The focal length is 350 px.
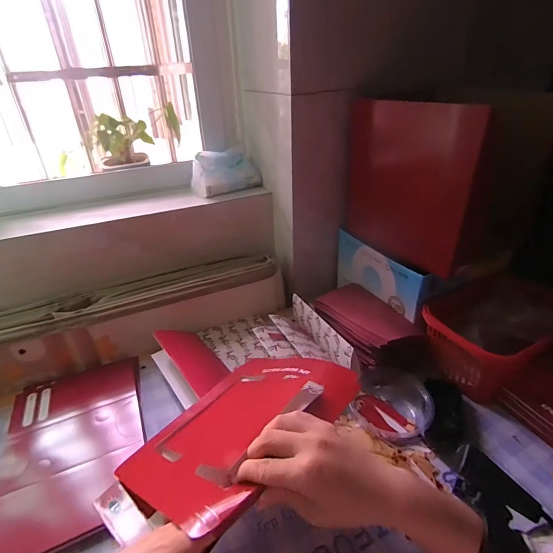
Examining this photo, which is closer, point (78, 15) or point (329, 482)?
point (329, 482)

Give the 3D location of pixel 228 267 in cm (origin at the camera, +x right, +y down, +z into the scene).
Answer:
(-9.7, -1.9, 71.1)

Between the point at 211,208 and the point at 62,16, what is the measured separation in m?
0.568

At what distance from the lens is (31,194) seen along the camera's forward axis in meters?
0.818

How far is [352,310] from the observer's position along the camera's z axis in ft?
2.015

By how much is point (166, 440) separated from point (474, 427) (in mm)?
411

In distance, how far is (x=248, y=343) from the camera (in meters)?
0.655

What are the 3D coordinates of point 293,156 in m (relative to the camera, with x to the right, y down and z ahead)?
(0.031, -0.213, 0.618)

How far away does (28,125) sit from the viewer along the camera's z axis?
0.864 meters

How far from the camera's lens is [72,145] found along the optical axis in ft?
3.014

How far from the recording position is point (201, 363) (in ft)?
1.868

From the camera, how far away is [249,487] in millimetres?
294

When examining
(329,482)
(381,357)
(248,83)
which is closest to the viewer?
(329,482)

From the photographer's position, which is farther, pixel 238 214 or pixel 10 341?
pixel 238 214

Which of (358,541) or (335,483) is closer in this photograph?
(335,483)

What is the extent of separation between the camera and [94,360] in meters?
0.630

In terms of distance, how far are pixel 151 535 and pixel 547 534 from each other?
12.79 inches

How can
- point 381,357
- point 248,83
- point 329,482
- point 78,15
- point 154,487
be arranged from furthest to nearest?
point 78,15 > point 248,83 > point 381,357 > point 154,487 > point 329,482

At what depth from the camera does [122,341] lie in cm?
63.2

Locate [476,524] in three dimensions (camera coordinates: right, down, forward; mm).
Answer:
(160, 198, 285)

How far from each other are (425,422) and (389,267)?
9.69 inches

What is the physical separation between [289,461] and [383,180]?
587mm

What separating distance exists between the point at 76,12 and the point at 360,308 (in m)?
0.979
